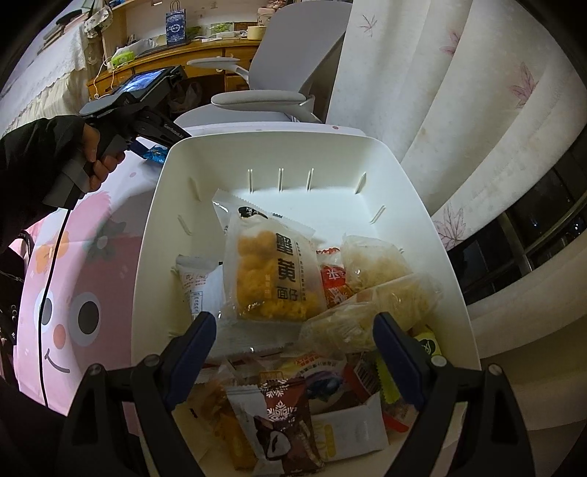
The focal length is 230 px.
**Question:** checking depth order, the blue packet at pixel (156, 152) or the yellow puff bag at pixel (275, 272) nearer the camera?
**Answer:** the yellow puff bag

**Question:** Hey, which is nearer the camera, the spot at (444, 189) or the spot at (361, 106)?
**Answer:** the spot at (444, 189)

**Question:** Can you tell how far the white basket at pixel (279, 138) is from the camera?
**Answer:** approximately 0.22 metres

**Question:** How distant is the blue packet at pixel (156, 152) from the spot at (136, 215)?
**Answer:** approximately 0.11 metres

